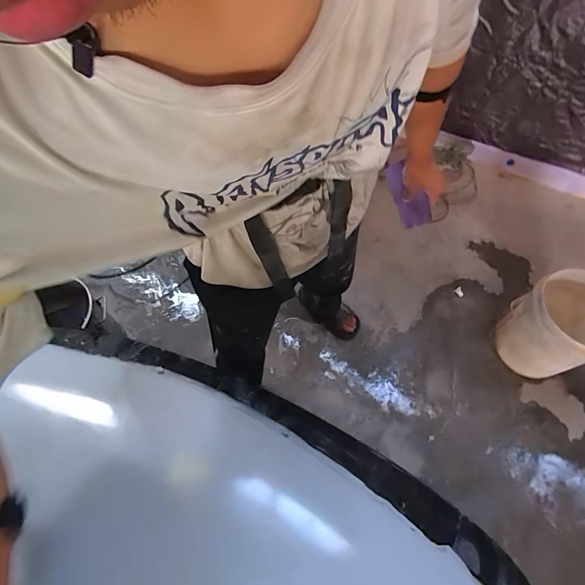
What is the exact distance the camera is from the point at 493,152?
1.803m

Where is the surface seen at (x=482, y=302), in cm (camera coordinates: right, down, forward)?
(80.7, 4.4, 153.9)

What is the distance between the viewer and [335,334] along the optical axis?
144.6 cm

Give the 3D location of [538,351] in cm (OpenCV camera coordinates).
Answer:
(83.6, 20.2, 123.3)

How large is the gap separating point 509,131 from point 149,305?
1812mm

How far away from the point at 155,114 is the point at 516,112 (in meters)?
1.893

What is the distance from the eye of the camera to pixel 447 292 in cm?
155.8

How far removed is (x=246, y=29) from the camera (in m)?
0.195

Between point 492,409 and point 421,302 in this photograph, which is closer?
point 492,409

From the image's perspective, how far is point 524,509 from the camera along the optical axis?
4.012ft

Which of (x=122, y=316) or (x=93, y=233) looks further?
(x=122, y=316)

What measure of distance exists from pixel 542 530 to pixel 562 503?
113mm

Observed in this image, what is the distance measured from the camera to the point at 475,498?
1.211m

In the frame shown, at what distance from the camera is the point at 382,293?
152.8 cm

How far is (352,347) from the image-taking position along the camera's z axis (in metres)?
1.428

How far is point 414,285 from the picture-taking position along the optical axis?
1563mm

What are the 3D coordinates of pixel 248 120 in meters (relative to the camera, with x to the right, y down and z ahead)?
(-0.030, -0.116, 0.244)

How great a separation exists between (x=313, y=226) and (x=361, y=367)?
3.132ft

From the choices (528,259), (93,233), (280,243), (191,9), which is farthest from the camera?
(528,259)

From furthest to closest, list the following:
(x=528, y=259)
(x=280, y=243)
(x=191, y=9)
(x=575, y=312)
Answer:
(x=528, y=259) > (x=575, y=312) > (x=280, y=243) > (x=191, y=9)

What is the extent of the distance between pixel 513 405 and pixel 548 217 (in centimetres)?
94.1

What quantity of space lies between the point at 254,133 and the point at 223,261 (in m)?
0.341

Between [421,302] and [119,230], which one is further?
[421,302]
